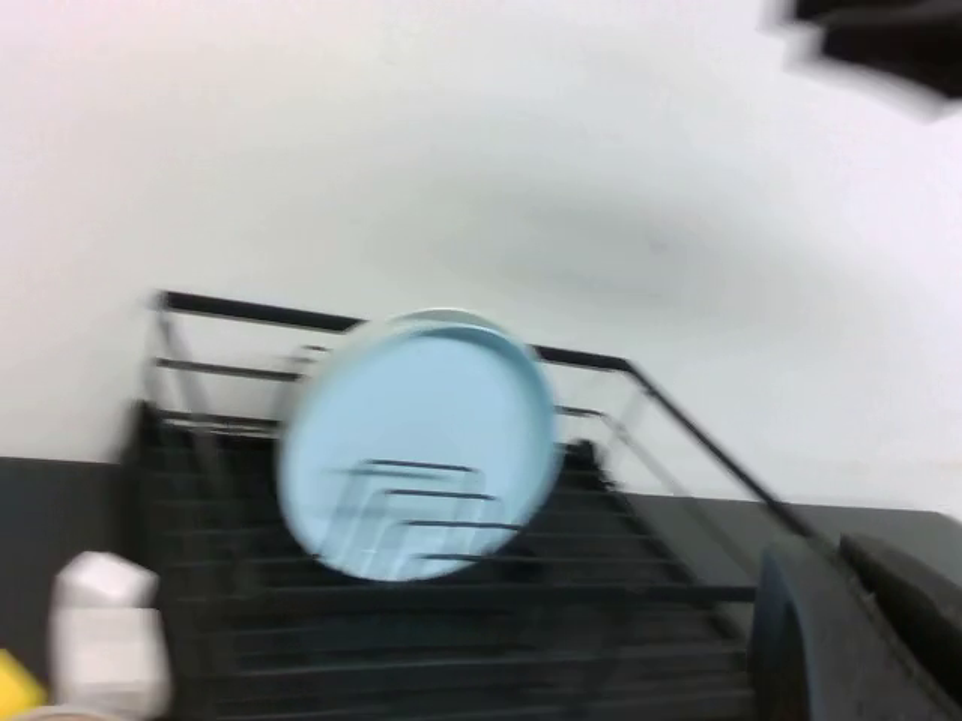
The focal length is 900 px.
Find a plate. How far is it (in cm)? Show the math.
Pixel: (417, 445)
Edges: (277, 474), (557, 418)
Size in pixels = √((557 − 277)² + (474 − 418)²) = 286 px
True size ≈ 20.0 cm
Depth = focal length × true size / size in pixels = 900 × 20.0 / 286 = 62.9 cm
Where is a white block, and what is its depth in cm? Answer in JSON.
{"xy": [105, 622], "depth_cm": 48.9}
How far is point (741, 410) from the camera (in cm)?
92.9
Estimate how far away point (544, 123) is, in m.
0.677
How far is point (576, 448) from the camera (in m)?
0.863
